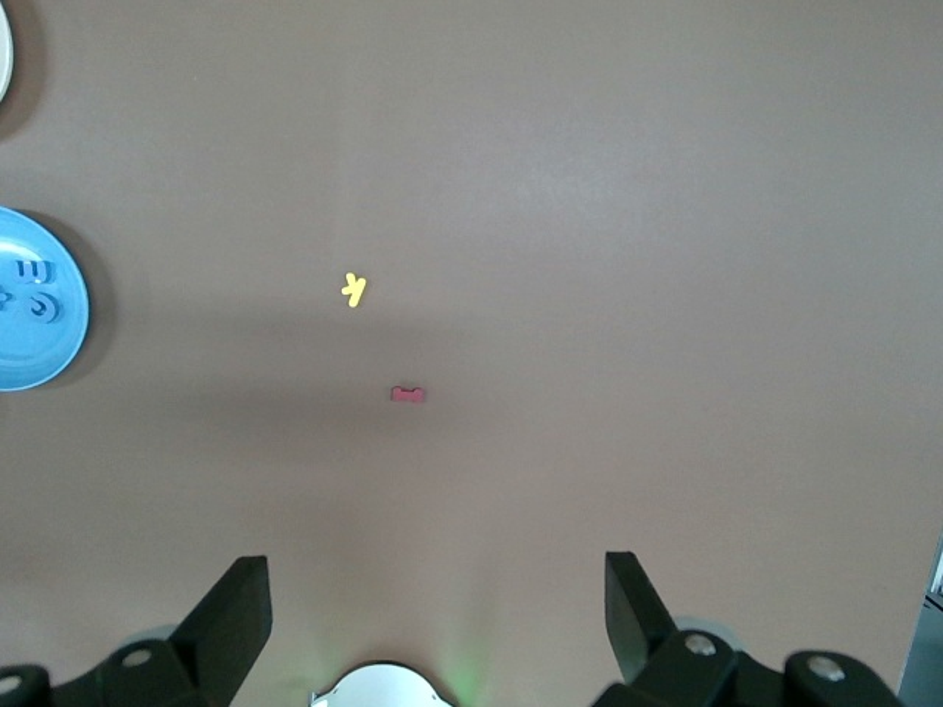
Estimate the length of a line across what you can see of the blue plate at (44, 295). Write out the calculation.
Real size ≈ 16.3 cm
Edge pixels: (44, 229), (44, 382)
Size in the image = 382 - 229 = 153 px
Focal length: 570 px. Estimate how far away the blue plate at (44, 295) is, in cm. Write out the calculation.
Distance = focal length * real size / size in the image = 570 * 16.3 / 153 = 60.7 cm
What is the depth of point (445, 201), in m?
0.609
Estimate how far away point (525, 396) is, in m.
0.656
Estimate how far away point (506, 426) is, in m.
0.663
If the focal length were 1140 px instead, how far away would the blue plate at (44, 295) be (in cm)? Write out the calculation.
Distance = focal length * real size / size in the image = 1140 * 16.3 / 153 = 121.5 cm
